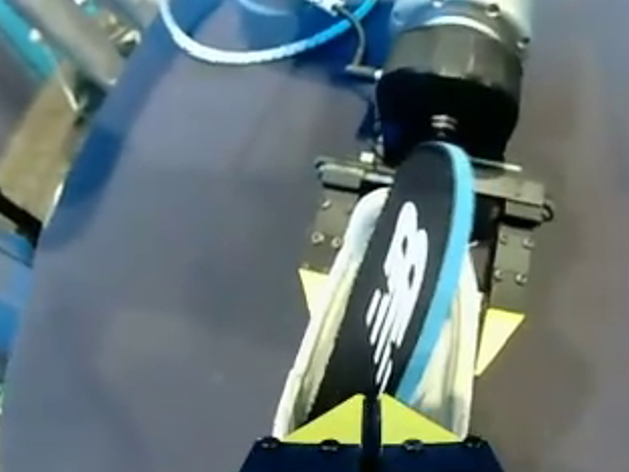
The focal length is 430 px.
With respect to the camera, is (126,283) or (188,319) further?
(126,283)

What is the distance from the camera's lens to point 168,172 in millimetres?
350

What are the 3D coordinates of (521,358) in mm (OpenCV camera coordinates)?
(122, 74, 225)

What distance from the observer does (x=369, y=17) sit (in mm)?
376

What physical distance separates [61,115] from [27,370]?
188.1 cm

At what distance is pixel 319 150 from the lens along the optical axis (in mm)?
319

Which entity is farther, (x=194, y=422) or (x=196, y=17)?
(x=196, y=17)

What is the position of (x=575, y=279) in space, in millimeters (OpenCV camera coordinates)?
(166, 28, 234)

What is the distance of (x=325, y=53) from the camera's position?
1.195 ft

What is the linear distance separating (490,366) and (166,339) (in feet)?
0.722

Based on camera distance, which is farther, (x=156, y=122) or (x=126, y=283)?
(x=156, y=122)

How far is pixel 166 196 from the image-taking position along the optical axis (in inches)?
13.37

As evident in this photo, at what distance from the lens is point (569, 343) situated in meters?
0.219

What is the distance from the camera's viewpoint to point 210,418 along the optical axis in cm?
25.7

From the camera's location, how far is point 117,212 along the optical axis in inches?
13.69

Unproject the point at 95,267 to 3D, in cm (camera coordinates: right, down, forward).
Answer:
(-19.0, 2.6, 33.1)

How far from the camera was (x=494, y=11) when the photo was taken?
0.684 ft

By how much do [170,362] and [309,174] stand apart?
0.170m

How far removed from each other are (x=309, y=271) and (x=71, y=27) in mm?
1382

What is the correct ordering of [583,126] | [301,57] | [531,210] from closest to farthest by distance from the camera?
[531,210]
[583,126]
[301,57]

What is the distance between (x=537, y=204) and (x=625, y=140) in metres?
0.150

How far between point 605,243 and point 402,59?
0.189 m

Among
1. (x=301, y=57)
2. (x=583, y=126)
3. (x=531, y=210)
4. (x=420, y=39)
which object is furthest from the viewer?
(x=301, y=57)
